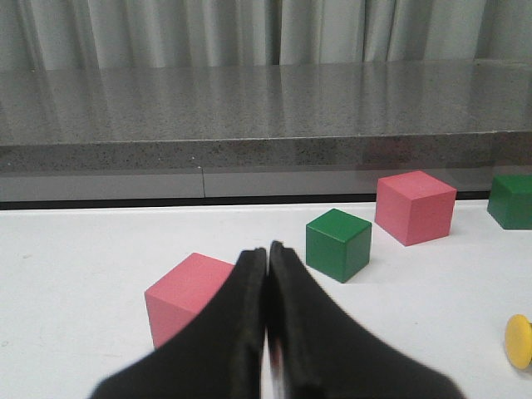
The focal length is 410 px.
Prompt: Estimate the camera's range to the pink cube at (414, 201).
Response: Looks like 43.9 cm.

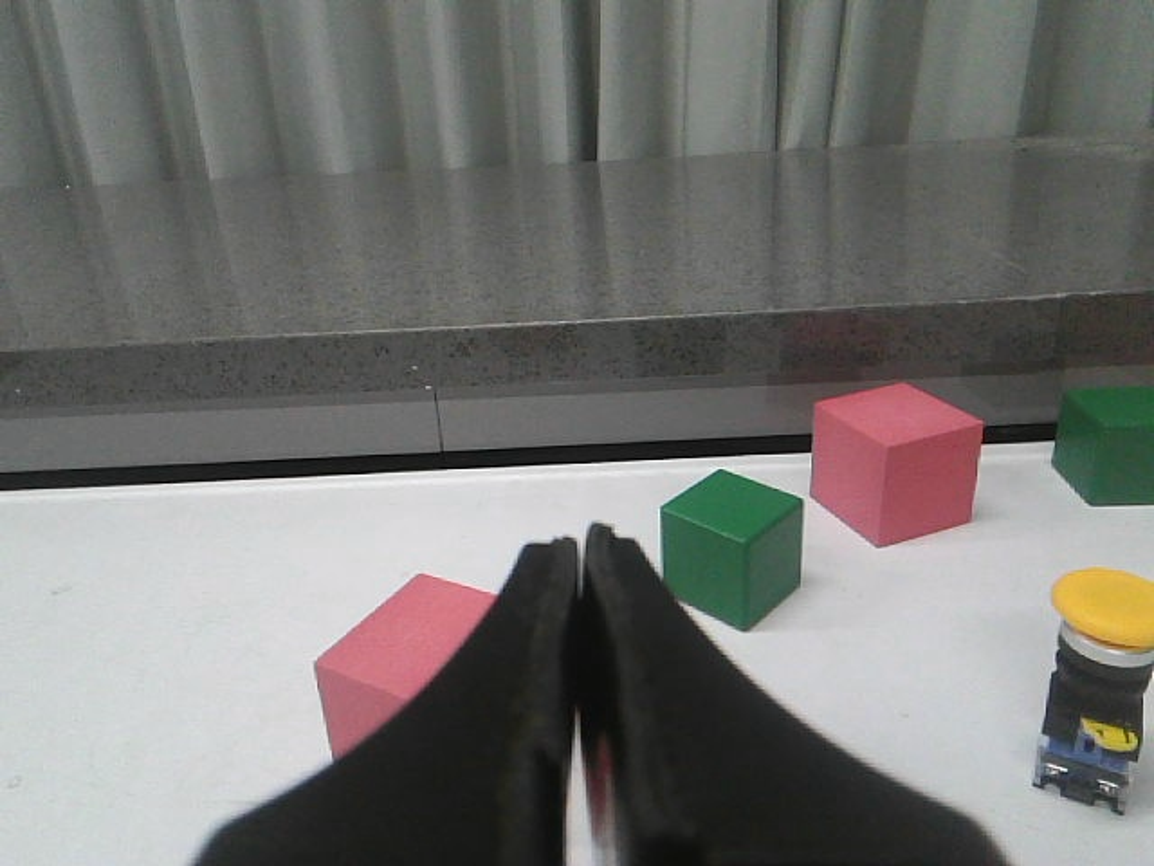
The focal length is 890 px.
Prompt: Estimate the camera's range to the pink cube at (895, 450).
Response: Looks like 44.1 cm.

